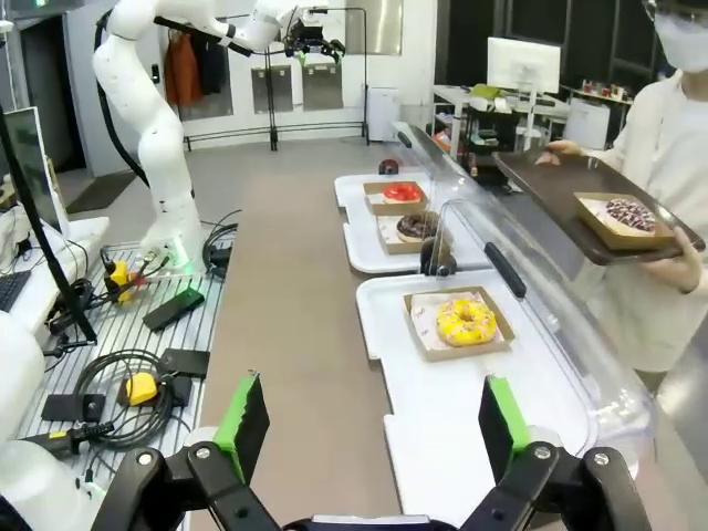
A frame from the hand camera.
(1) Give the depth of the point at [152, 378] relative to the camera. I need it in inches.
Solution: Approx. 26.7 inches
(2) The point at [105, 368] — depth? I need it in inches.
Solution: Approx. 28.6 inches
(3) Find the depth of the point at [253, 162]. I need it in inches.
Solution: Approx. 141.3 inches
